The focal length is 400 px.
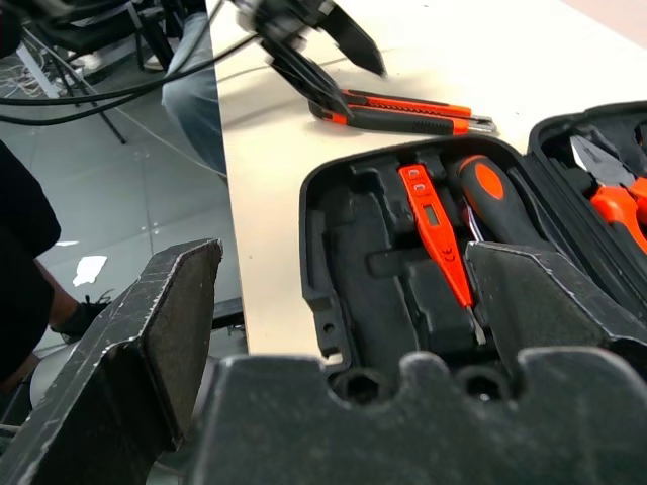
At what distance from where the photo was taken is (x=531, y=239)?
21.0cm

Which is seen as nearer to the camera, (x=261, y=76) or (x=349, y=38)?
(x=349, y=38)

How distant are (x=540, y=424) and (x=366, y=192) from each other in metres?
0.230

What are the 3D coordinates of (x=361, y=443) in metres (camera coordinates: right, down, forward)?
(0.004, 0.021, 0.041)

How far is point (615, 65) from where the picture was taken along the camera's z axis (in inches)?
13.25

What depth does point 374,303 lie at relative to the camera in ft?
0.705

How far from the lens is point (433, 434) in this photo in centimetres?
4.2

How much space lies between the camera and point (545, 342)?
71 mm

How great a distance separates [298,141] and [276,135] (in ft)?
0.071

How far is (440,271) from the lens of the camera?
0.213 metres

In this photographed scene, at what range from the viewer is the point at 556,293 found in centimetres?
6.8

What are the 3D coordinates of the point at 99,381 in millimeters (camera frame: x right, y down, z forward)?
(-30, 19, 55)

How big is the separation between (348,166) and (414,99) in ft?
0.345

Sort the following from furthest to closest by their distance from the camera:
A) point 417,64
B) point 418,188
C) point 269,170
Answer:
point 417,64 → point 269,170 → point 418,188

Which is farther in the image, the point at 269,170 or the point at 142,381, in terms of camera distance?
the point at 269,170

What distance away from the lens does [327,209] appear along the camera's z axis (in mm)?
256

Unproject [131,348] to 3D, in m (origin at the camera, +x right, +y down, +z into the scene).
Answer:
(-0.027, 0.015, 0.058)

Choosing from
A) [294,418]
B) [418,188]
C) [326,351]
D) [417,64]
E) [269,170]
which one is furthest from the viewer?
[417,64]

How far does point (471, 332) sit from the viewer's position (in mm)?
190

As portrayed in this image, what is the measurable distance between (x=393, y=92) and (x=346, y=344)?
24.7 centimetres

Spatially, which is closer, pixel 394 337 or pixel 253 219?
pixel 394 337

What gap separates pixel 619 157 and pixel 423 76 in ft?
0.585

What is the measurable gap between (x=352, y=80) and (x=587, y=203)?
0.757ft
